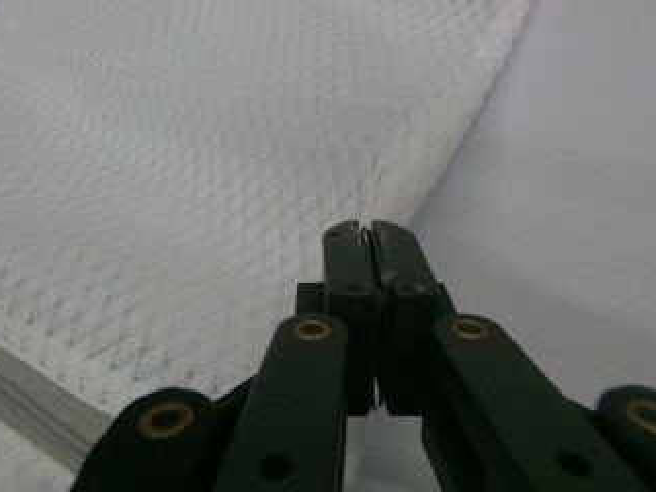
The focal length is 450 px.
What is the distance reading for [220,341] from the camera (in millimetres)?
107

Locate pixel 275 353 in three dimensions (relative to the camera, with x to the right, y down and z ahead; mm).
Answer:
(-7, 16, 65)

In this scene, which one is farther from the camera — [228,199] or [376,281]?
[228,199]

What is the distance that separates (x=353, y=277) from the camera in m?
0.080

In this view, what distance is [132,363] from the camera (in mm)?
106

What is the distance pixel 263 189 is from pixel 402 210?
45 millimetres

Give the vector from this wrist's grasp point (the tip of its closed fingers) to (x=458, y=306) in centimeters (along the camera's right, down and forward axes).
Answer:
(2.3, 1.0, 0.8)

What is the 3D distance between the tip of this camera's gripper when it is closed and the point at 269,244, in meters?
0.032

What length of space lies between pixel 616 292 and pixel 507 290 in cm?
2.7

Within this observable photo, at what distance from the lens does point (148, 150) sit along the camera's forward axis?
165mm

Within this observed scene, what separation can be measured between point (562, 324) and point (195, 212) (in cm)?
11.1

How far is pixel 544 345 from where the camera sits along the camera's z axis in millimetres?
111

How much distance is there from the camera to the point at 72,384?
105mm

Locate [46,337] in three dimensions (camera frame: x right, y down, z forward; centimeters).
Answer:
(-7.3, 2.4, 11.7)

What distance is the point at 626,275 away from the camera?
0.376ft

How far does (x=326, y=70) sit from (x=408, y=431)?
128 mm

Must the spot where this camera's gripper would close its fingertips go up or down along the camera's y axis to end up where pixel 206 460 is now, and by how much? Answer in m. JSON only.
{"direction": "down", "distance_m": 0.019}

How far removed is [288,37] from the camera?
185 millimetres

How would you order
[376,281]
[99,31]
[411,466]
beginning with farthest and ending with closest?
[99,31] > [411,466] > [376,281]

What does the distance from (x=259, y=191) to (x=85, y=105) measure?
0.099 m

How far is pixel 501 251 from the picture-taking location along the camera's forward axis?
0.125 meters

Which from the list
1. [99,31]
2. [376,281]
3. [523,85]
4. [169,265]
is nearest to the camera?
[376,281]

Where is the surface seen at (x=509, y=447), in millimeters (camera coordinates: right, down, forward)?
(20, 22, 48)

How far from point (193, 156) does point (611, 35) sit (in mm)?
153

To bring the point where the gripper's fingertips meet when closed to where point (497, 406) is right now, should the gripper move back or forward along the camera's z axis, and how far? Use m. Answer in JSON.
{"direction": "back", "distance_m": 0.058}

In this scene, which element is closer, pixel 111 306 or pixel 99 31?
pixel 111 306

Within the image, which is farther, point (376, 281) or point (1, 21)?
point (1, 21)
